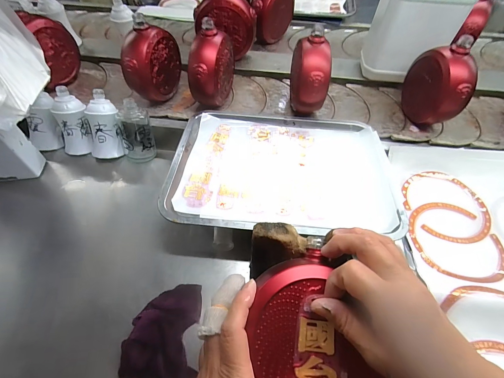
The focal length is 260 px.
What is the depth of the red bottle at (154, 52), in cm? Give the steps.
Edge pixels: (141, 14), (142, 97)
Physical span ≈ 16.9 cm
Span in pixels = √((142 - 141)² + (97 - 14)²) = 83 px
Depth = focal length × physical span / span in pixels = 260 × 16.9 / 83 = 52.9 cm
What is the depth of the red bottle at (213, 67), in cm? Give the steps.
Edge pixels: (210, 17), (206, 106)
Physical span ≈ 17.7 cm
Span in pixels = √((210 - 206)² + (106 - 17)²) = 89 px
Depth = focal length × physical span / span in pixels = 260 × 17.7 / 89 = 51.7 cm
